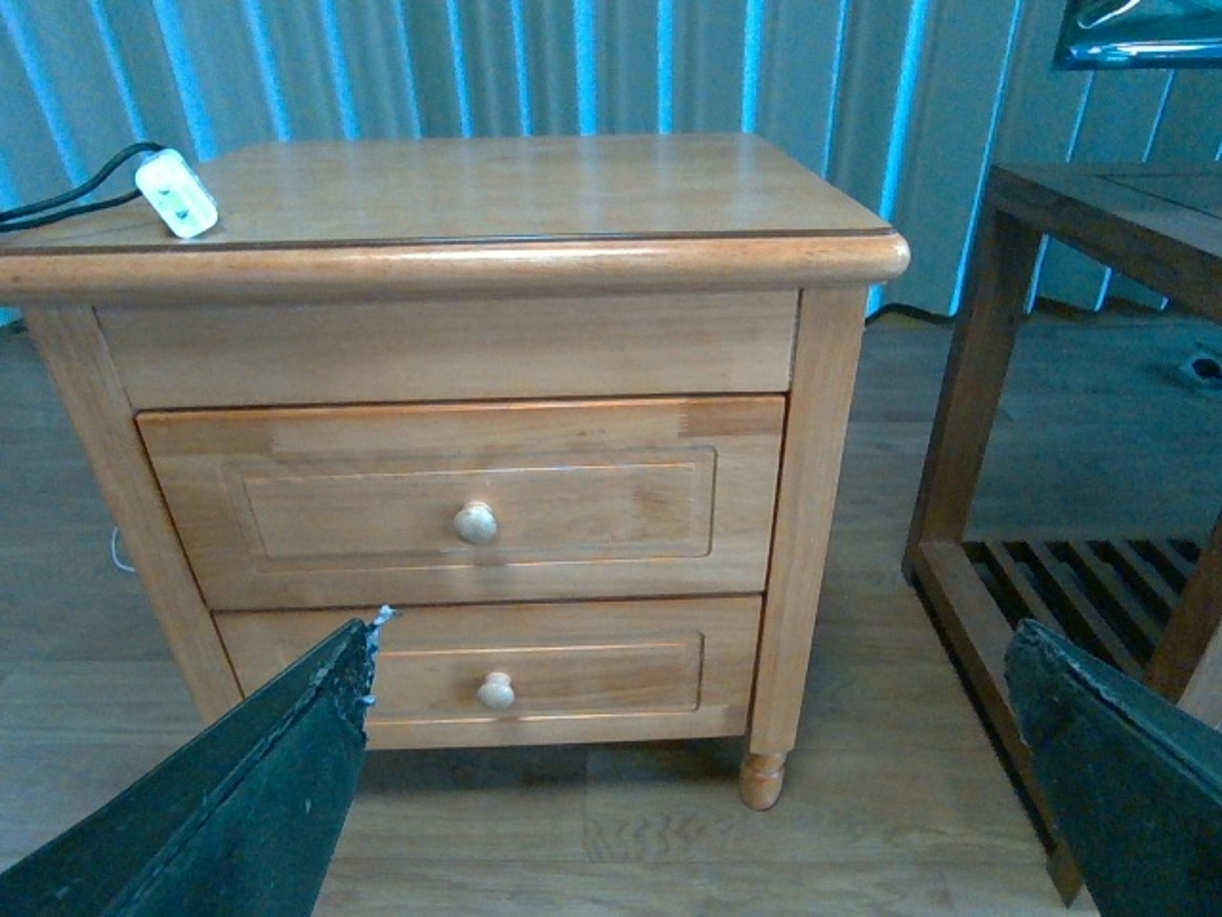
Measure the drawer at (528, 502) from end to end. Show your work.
Physical span ≈ 37.1 cm
Edges: (171, 511), (774, 496)
Span in pixels = √((774 − 171)² + (511 − 496)²) = 603 px
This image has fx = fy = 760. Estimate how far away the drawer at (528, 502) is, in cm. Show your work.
Distance = focal length × physical span / span in pixels = 760 × 37.1 / 603 = 46.8 cm
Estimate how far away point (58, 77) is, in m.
1.387
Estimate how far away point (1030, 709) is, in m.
0.090
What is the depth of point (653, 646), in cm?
53.9
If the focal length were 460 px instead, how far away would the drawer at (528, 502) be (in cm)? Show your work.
Distance = focal length × physical span / span in pixels = 460 × 37.1 / 603 = 28.3 cm
